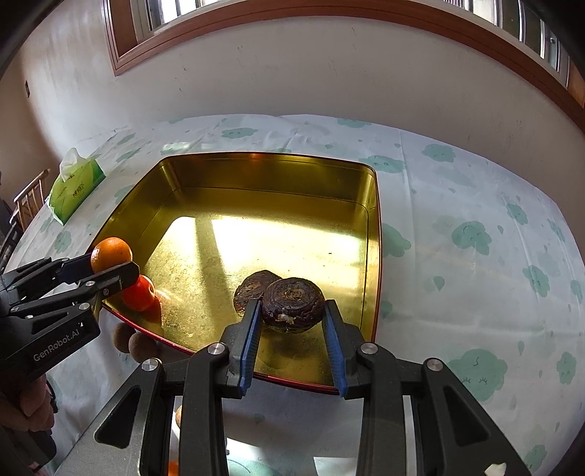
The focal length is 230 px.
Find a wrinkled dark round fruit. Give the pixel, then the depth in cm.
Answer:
(292, 304), 10.8 cm

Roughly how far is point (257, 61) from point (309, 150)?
341 millimetres

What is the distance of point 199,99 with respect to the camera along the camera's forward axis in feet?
1.68

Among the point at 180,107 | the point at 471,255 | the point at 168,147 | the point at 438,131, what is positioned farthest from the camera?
the point at 180,107

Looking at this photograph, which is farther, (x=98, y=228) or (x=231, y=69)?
(x=231, y=69)

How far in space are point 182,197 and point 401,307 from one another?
25.9cm

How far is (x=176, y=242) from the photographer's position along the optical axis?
0.20 metres

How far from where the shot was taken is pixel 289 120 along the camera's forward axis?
0.36 meters

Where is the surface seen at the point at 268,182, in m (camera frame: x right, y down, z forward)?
(-0.023, -0.068, 0.223)

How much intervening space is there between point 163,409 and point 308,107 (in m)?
0.57

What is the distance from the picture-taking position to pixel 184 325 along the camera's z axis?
0.505 ft

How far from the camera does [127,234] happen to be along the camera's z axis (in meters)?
0.19

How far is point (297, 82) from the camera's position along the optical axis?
0.42 metres

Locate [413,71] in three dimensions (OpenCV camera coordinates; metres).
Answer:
(0.254, -0.366, 0.307)

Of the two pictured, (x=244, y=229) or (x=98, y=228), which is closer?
(x=244, y=229)

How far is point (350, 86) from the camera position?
1.275ft

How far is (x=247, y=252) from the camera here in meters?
0.19

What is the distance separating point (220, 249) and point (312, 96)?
1.449 feet
